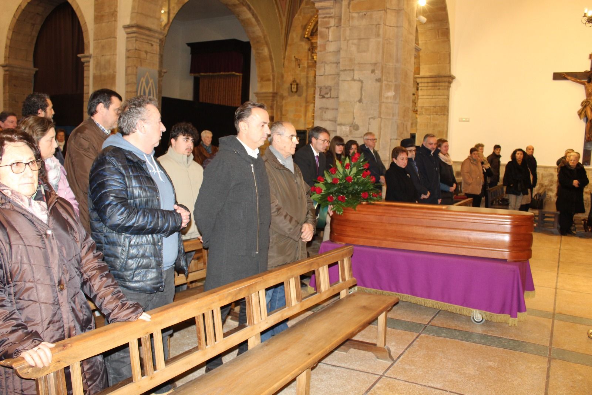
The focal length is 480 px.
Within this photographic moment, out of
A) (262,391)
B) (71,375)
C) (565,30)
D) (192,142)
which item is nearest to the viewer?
(71,375)

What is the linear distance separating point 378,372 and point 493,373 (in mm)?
748

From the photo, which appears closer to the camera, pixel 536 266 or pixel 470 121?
pixel 536 266

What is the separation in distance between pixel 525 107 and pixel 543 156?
1236mm

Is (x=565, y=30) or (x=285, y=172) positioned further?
(x=565, y=30)

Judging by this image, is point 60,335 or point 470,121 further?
point 470,121

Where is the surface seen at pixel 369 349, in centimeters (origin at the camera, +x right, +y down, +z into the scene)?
(51, 105, 335)

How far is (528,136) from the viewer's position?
11.6 m

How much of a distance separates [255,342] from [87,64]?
9.84 meters

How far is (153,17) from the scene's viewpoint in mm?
9891

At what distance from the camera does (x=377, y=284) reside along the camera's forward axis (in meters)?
4.47

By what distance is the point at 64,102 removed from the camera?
14367mm

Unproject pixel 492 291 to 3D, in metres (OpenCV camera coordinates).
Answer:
(1.62, 0.77, 3.97)

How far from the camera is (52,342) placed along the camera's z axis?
1763 mm

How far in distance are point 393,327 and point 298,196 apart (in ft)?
4.71

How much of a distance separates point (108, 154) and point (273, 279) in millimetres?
1076

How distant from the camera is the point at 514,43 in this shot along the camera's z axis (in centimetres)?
1164

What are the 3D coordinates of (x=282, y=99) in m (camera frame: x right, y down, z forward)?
(-0.47, -3.29, 16.30)

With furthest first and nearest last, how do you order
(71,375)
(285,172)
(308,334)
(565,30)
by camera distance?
1. (565,30)
2. (285,172)
3. (308,334)
4. (71,375)

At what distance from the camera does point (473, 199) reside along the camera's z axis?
934 centimetres

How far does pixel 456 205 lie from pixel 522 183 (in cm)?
584

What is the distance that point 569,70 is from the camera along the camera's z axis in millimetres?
11133

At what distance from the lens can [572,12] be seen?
11062 mm
